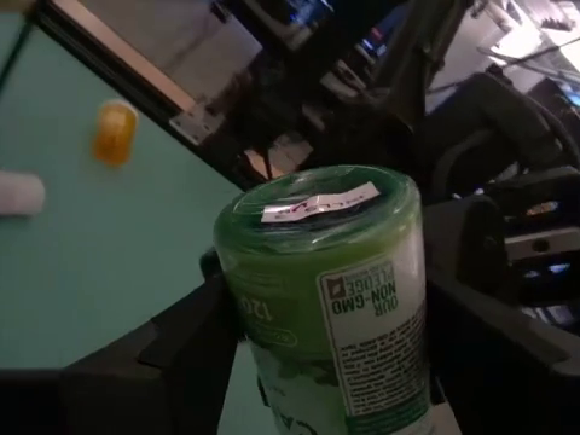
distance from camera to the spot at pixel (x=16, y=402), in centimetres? 3.6
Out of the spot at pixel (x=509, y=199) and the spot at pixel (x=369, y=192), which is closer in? spot at pixel (x=369, y=192)
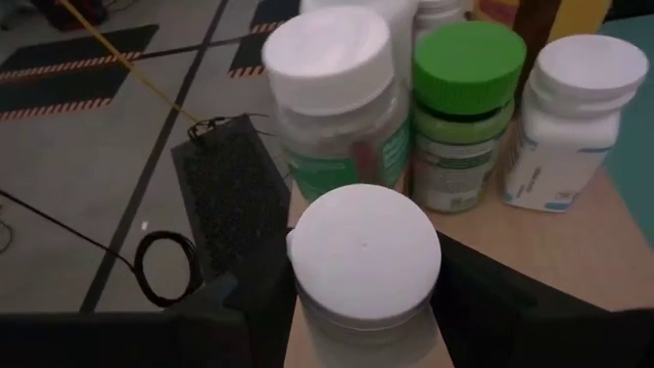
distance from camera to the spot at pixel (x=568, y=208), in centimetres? 18.3
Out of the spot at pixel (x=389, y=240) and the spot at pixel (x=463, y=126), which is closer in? spot at pixel (x=389, y=240)
